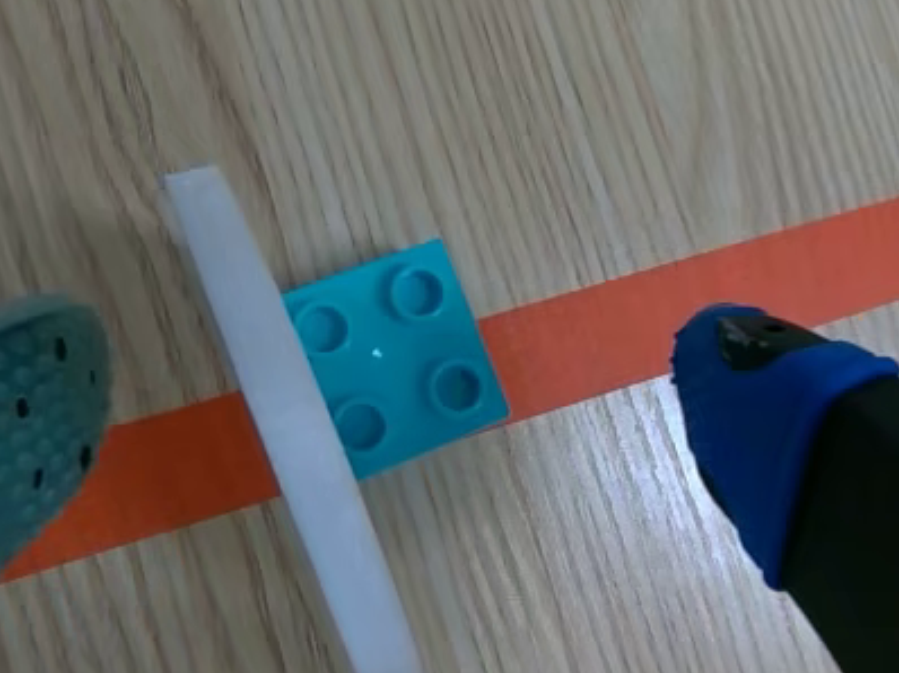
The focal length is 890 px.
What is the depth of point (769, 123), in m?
0.177
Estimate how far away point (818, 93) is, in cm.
18.0
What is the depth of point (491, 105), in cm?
17.0
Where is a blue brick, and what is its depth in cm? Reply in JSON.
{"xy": [387, 328], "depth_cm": 14.4}
